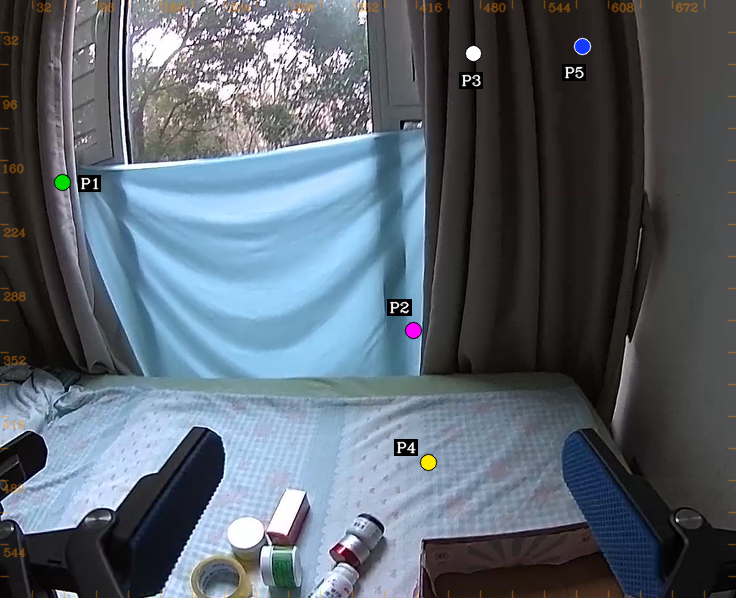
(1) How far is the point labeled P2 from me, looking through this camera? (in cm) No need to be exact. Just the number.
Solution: 124
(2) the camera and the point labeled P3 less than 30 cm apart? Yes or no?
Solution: No
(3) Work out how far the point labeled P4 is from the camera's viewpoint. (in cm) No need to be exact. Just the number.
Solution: 75
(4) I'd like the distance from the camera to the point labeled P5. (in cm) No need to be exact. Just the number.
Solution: 71
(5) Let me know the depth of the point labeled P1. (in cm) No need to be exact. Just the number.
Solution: 91
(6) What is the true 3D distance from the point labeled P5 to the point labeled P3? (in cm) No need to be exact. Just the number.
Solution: 28
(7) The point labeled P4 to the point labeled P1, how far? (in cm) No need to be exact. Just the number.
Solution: 125
